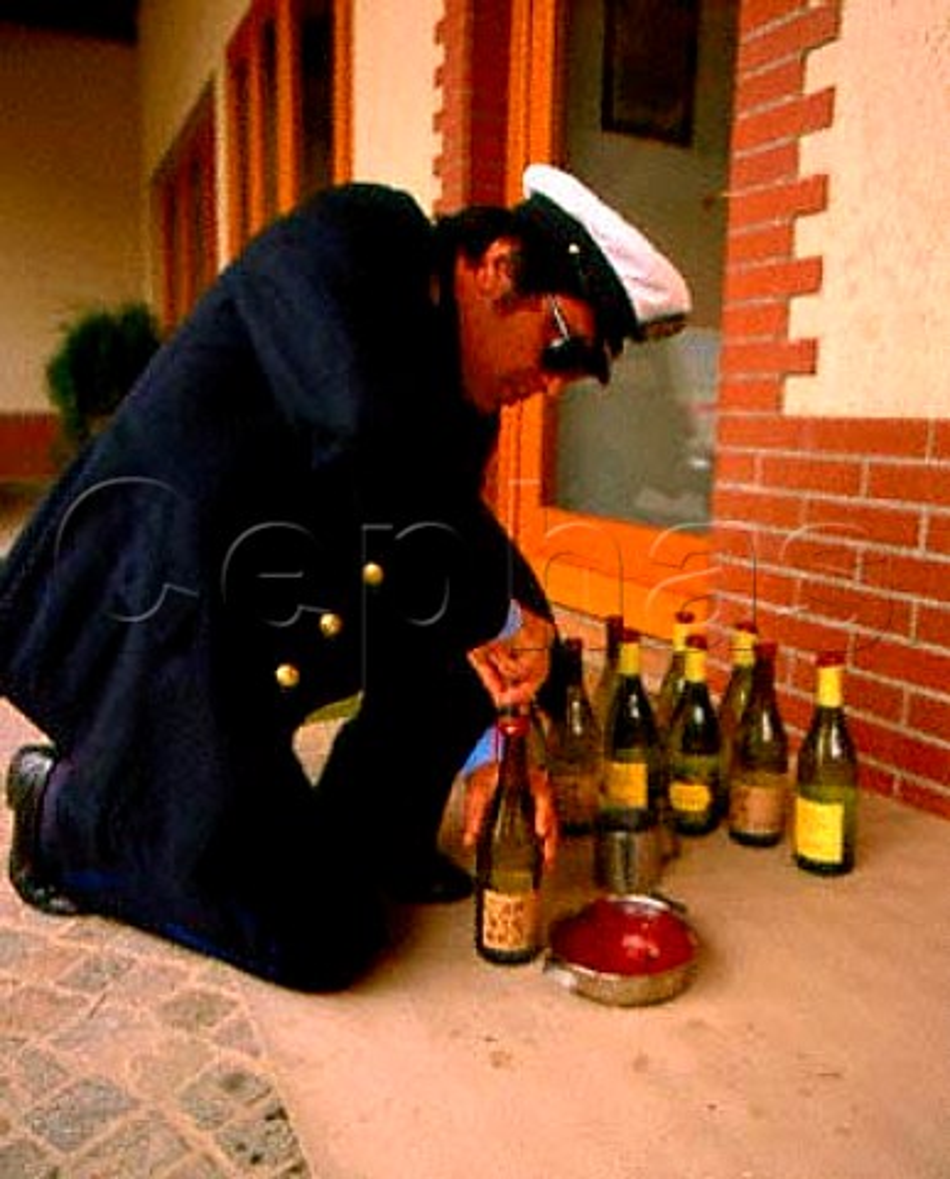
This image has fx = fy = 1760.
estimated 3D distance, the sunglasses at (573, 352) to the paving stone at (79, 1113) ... 1.07 m
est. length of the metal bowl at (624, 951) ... 0.18 m
